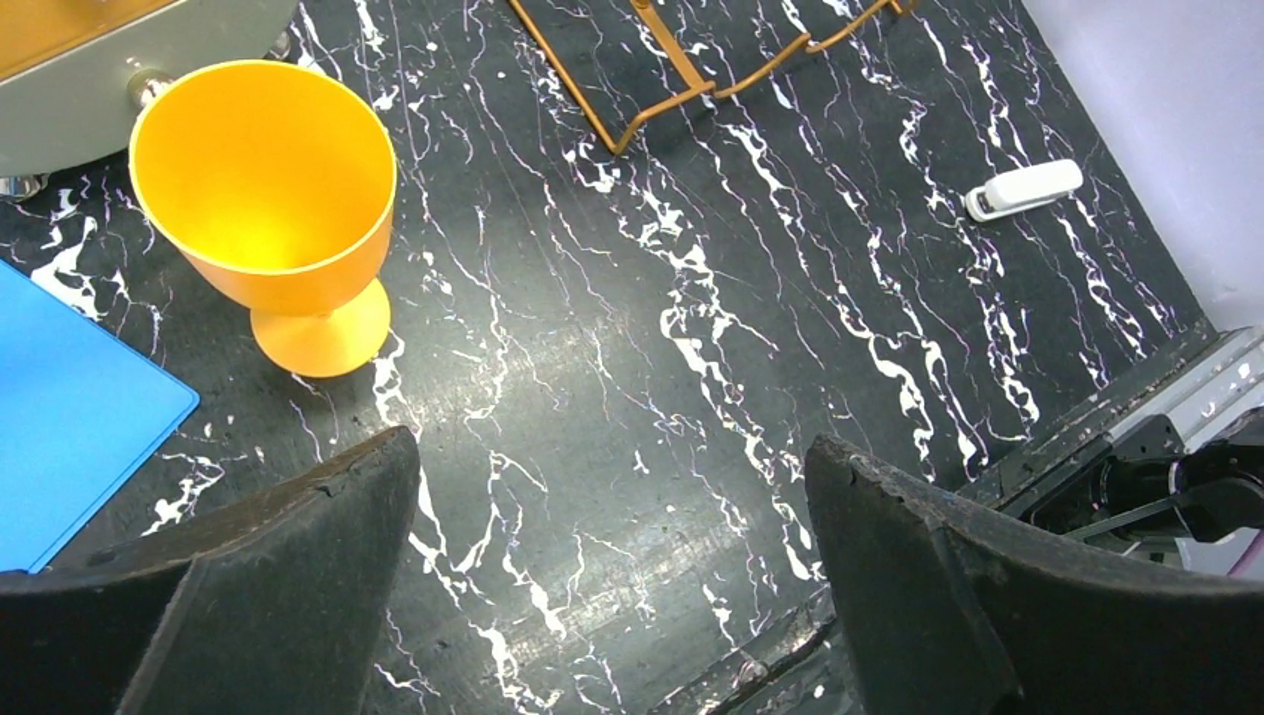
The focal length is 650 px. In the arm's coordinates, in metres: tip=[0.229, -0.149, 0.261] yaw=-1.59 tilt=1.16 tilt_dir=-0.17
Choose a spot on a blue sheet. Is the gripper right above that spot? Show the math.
Blue sheet: at (94, 405)
Going straight down, the gripper lands at: (479, 498)
Offset right in the image ~ -0.197 m
Offset up in the image ~ 0.042 m
Image right, in the arm's axes = (cos(yaw), sin(yaw)) = (cos(-1.59), sin(-1.59)) = (-0.019, -1.000)
Image up, in the arm's axes = (-sin(yaw), cos(yaw)) = (1.000, -0.019)
Move = offset right * image right + offset up * image up = -0.197 * (-0.019, -1.000) + 0.042 * (1.000, -0.019) = (0.046, 0.196) m
New position = tip + move = (0.229, -0.149) + (0.046, 0.196) = (0.275, 0.047) m
Distance to move = sqrt(0.046**2 + 0.196**2) = 0.201 m
Lined up (within 0.02 m)? 0.201 >= 0.02, so no
